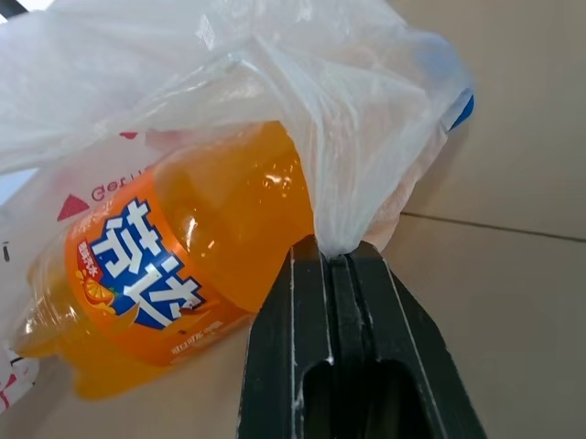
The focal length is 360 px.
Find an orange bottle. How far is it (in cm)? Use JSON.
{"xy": [174, 262], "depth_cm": 10.1}
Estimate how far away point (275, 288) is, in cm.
7.0
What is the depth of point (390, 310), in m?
0.062
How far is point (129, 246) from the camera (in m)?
0.105
